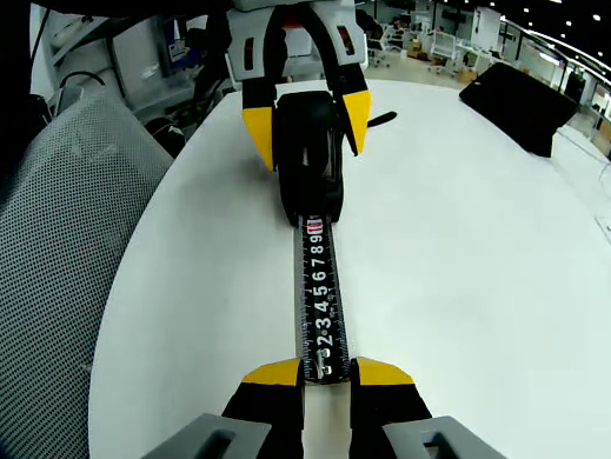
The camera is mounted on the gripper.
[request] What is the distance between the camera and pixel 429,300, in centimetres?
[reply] 13.7 centimetres
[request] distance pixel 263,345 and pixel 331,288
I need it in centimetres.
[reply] 5.2 centimetres
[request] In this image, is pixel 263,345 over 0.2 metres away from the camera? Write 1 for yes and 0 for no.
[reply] 0
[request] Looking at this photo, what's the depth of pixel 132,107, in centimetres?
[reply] 90.6 centimetres
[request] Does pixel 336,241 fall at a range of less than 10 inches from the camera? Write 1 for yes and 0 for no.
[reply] 1
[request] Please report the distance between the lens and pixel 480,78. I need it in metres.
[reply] 0.354 metres
